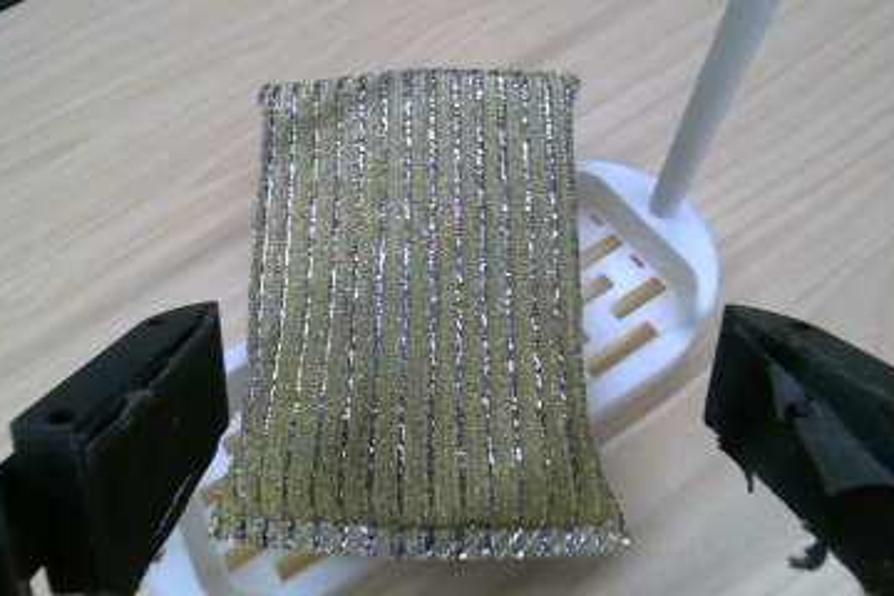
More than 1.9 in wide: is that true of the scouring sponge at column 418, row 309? yes
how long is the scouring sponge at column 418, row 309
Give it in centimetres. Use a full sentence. The longest side of the scouring sponge at column 418, row 309 is approximately 12.4 cm.
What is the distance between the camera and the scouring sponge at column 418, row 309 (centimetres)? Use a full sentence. The z-distance from the camera to the scouring sponge at column 418, row 309 is 13.2 cm.
